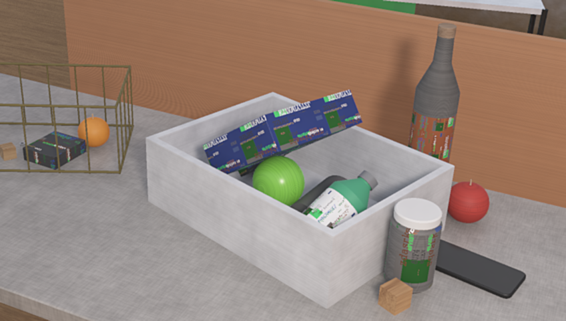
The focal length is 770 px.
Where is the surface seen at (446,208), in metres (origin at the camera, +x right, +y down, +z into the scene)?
(0.267, 0.078, 1.252)

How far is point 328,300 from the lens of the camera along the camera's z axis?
107.0 cm

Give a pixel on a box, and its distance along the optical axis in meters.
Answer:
[282, 132], 1.139 meters

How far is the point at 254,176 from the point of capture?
1196 mm

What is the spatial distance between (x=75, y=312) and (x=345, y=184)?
41.8 cm

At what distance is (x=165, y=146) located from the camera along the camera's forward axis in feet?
4.047

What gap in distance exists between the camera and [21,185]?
1339mm

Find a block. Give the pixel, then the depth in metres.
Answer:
(395, 296), 1.056 metres

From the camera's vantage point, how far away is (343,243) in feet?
3.433

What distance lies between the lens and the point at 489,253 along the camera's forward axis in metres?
1.219

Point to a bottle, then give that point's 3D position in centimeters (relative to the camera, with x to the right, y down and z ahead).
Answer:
(436, 101), at (25.9, -9.9, 129.3)

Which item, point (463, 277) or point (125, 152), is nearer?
point (463, 277)

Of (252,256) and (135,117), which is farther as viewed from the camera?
(135,117)

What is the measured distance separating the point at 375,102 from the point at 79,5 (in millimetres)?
818

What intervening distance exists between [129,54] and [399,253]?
113.3 centimetres

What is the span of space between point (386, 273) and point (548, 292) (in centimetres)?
24.2

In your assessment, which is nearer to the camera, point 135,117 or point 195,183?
point 195,183

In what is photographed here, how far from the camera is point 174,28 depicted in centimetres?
189.5

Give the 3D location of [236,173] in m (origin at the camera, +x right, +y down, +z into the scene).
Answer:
(-0.085, 0.024, 1.408)

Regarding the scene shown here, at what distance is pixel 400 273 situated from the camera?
3.605 feet
